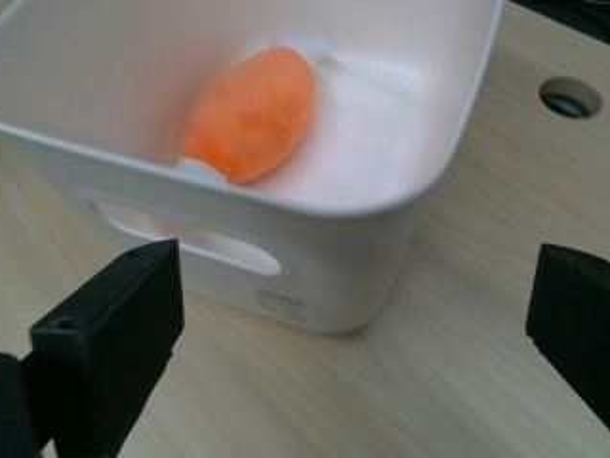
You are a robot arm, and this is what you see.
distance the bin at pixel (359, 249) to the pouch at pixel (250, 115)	16 cm
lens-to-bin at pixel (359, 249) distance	14 cm
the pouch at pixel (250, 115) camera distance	27 cm
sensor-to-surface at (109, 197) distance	16 cm
